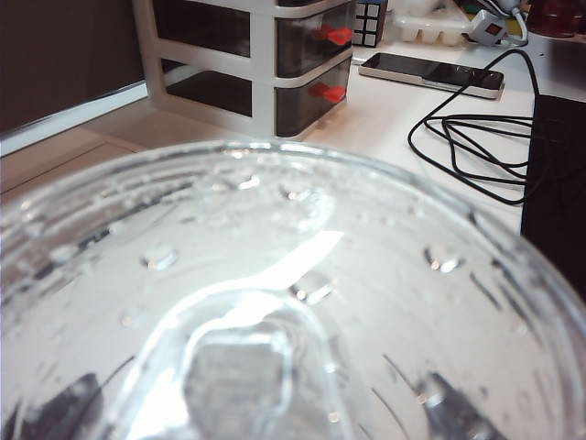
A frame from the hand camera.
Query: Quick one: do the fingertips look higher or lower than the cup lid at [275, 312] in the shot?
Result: The fingertips are lower in the shot.
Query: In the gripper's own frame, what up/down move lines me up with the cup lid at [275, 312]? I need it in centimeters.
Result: You'd move 6.2 cm down.
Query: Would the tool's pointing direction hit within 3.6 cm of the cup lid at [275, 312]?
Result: No
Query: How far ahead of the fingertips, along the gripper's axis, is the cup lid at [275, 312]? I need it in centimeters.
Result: The cup lid at [275, 312] is 9.6 cm ahead.
